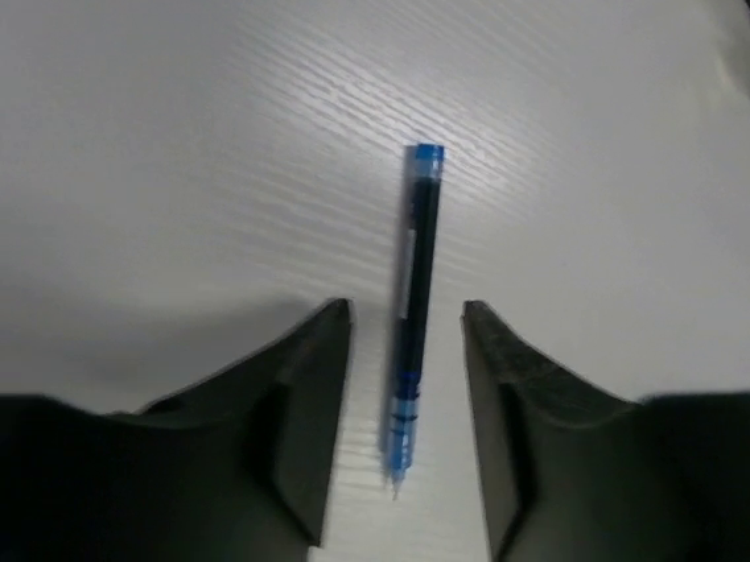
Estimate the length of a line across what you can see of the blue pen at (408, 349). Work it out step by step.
True size ≈ 12.2 cm
Edges: (393, 491), (430, 145)
Apparent size = √((430 − 393)² + (491 − 145)²) = 348 px
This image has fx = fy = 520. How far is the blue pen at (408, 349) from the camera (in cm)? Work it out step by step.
Distance from the camera = focal length × true size / apparent size = 520 × 12.2 / 348 = 18.2 cm
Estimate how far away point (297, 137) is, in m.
0.154
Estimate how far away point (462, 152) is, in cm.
17.9
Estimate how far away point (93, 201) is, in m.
0.134
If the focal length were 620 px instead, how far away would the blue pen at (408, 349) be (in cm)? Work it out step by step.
Distance from the camera = focal length × true size / apparent size = 620 × 12.2 / 348 = 21.7 cm
